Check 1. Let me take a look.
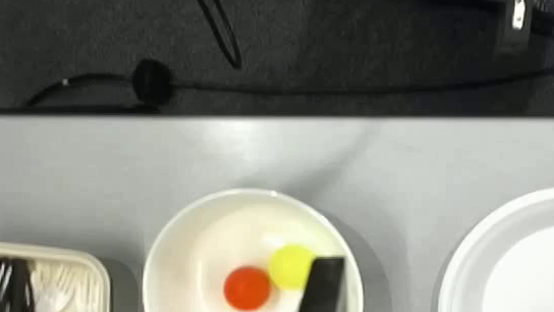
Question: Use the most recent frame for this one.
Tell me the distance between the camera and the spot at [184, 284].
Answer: 0.654 metres, roughly.

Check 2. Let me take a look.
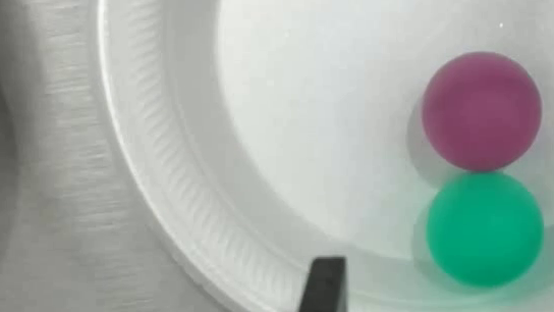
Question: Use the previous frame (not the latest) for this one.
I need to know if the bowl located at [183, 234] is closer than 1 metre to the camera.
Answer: Yes.

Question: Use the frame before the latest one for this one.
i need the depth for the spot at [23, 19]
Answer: Somewhere near 1.623 metres.

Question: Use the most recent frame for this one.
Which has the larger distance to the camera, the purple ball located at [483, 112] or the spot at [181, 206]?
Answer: The spot at [181, 206].

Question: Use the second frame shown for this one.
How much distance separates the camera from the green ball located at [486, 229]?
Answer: Its depth is about 0.234 metres.

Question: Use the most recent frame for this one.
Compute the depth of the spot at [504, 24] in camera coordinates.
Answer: Estimated at 0.255 metres.

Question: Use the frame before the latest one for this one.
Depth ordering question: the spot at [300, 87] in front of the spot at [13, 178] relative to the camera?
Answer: No.

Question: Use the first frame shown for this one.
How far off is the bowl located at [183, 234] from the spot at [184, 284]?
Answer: Straight line: 0.049 metres.

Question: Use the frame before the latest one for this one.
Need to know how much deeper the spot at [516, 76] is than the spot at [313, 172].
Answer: 0.735 metres behind.

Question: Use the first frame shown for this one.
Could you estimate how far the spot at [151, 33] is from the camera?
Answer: It's about 1.561 metres away.

